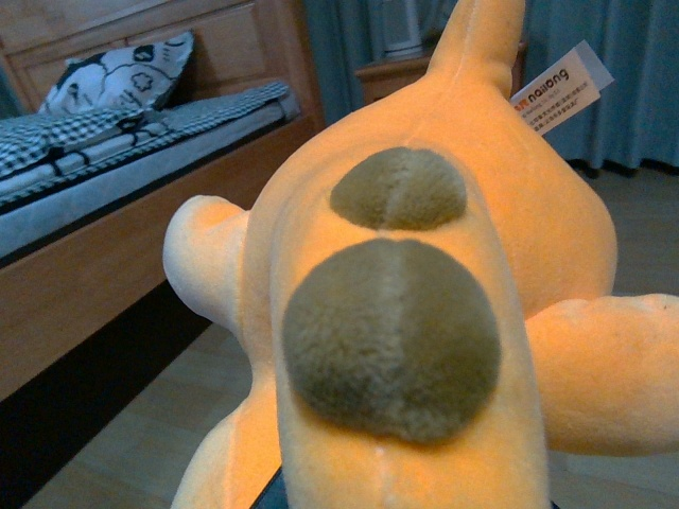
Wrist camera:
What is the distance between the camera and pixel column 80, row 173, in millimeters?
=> It's roughly 758 mm from the lens.
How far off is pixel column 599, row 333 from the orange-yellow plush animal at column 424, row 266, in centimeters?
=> About 5.8 cm apart.
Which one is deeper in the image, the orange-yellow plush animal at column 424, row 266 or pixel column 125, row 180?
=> Pixel column 125, row 180 is the farther one.
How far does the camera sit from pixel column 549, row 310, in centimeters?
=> Around 10.5 cm.
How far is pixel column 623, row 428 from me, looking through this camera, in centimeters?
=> It's roughly 9.2 cm from the lens.
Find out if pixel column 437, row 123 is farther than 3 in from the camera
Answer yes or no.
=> Yes.
